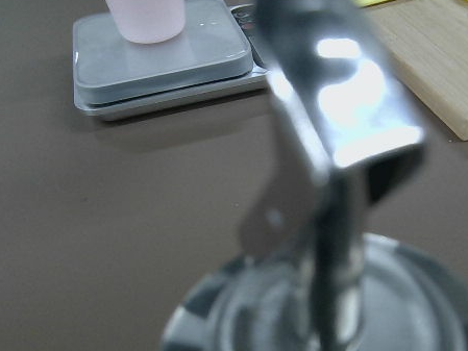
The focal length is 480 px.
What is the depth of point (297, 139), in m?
0.09
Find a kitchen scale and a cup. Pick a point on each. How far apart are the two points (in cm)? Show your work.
Kitchen scale: pixel (126, 78), depth: about 37.8 cm
Cup: pixel (147, 10), depth: about 38.4 cm
Offset in the image plane: about 5.8 cm
Depth offset = 38.4 - 37.8 = 0.6 cm
Distance = sqrt(offset in the image plane^2 + depth offset^2) = sqrt(5.8^2 + 0.6^2) = 5.8 cm
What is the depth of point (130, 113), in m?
0.40
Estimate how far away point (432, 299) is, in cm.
16.4
